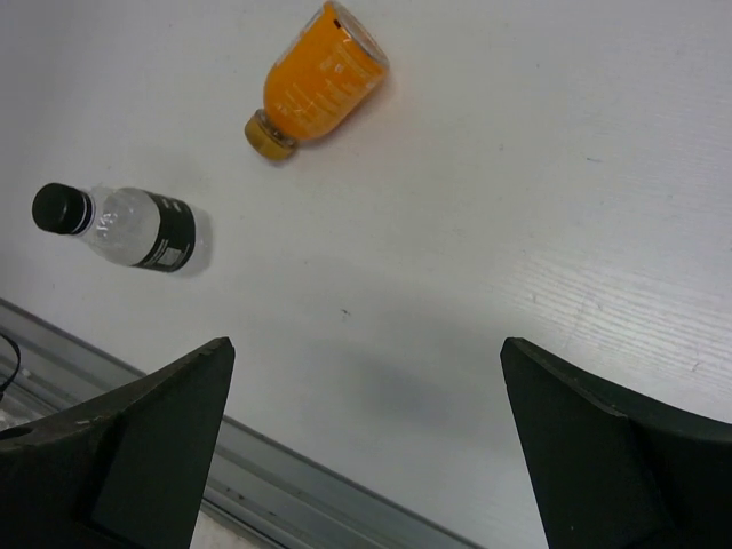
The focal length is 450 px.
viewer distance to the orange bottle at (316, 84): 31.6 cm.
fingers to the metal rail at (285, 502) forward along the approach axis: 2.0 cm.
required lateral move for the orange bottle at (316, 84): Left.
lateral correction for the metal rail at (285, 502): Left.
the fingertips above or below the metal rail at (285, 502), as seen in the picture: Above.
